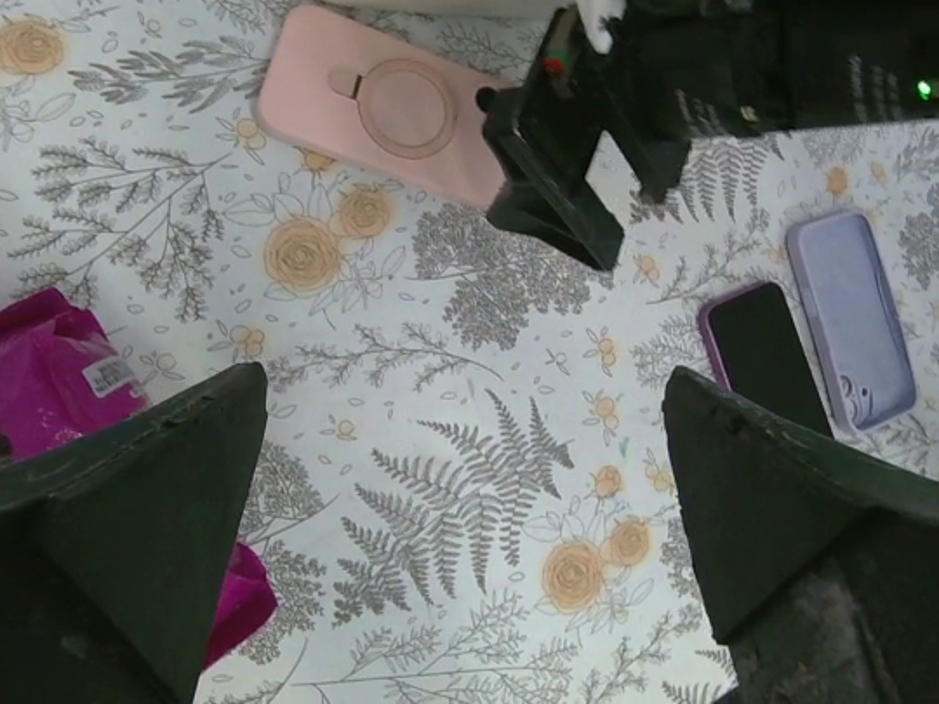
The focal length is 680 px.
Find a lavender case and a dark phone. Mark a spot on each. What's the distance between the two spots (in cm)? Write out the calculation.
Lavender case: at (851, 308), depth ≈ 48.2 cm
Dark phone: at (757, 357), depth ≈ 44.3 cm
Gap in the image plane ≈ 9.0 cm
Depth gap = 48.2 - 44.3 = 3.9 cm
Straight-line distance = √(gap in the image plane² + depth gap²) = √(9.0² + 3.9²) = 9.8 cm
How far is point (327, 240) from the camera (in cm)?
36.1
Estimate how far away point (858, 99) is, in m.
0.219
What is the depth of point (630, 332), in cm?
42.1
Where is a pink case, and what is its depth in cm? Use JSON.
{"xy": [352, 94], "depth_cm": 36.0}
